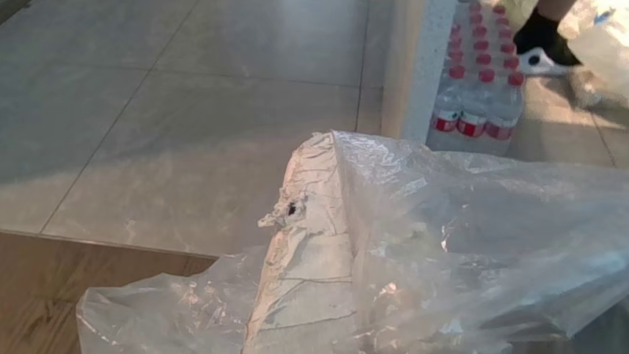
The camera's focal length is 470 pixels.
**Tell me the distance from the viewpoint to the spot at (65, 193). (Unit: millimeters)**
Roughly 1041mm from the viewpoint.

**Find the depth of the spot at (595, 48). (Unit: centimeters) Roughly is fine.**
Estimated at 127cm.

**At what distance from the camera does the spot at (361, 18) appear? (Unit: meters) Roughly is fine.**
The spot at (361, 18) sits about 1.65m away.

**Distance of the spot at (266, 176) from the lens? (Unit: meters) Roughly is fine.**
That's 1.09m.

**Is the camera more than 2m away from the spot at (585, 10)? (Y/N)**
N

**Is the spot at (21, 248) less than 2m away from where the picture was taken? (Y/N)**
Y

